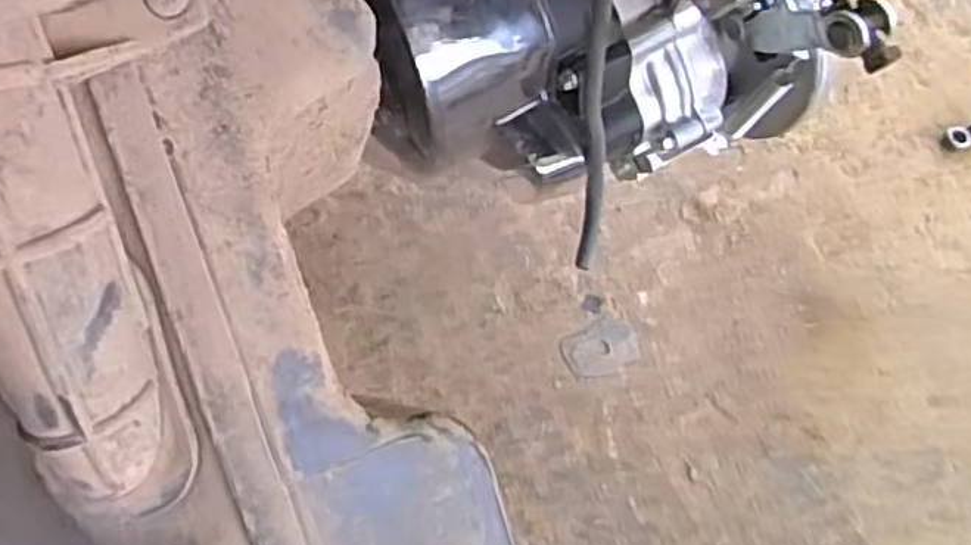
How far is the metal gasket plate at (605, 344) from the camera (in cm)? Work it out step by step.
Edge pixels: (569, 369), (634, 329)
Real span ≈ 5.4 cm
Apparent span = √((634 − 569)² + (369 − 329)²) = 76 px
Focal length ≈ 870 px
Depth = focal length × real span ÷ apparent span = 870 × 5.4 ÷ 76 = 61.8 cm
